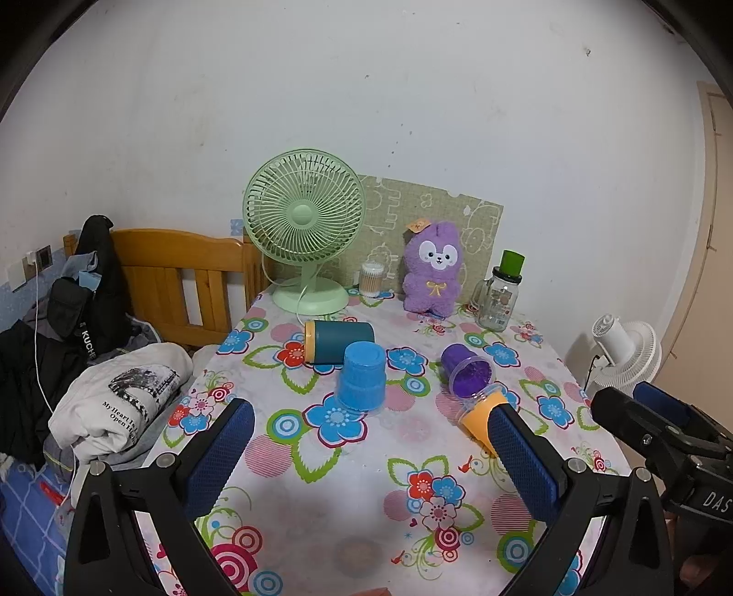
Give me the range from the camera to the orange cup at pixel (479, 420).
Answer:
0.318 meters
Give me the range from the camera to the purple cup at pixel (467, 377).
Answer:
0.423 meters
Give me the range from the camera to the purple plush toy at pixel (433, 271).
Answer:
0.612 meters
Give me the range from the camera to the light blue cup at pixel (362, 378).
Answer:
0.342 meters
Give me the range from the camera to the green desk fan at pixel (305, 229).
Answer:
0.453 meters
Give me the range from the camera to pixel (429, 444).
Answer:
0.332 meters
